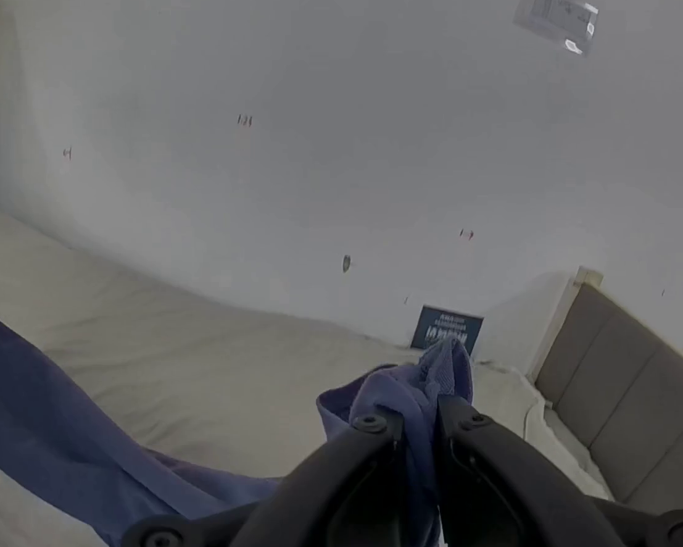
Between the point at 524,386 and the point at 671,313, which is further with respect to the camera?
the point at 671,313

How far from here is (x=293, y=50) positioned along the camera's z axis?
0.73 metres

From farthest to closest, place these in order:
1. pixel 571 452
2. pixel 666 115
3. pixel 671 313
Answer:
pixel 671 313, pixel 666 115, pixel 571 452

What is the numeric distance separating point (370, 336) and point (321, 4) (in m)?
0.86

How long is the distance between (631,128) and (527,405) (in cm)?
79.0

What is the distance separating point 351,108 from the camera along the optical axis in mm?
762

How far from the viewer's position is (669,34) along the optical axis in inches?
20.66

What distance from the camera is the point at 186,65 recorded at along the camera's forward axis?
2.519 feet

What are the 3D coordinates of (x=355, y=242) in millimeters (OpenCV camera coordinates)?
(33, -77, 868)

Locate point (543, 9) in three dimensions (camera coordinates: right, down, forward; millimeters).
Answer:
(466, -667, 601)

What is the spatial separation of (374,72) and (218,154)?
431mm

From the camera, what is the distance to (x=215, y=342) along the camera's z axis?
0.74 meters

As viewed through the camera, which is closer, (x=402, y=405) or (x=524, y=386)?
(x=402, y=405)

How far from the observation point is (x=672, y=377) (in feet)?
1.24

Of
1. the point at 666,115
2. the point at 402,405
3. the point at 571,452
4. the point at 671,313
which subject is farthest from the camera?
the point at 671,313

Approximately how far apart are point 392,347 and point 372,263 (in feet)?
0.73

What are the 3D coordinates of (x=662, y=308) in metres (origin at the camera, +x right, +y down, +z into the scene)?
(1.040, 0.143, 0.815)

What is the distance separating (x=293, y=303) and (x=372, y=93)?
565 mm

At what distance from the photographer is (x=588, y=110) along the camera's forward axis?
2.198 ft

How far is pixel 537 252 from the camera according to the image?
816 millimetres

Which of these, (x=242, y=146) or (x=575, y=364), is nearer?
(x=575, y=364)

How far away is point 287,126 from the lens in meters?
0.79

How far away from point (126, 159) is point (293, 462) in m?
0.88
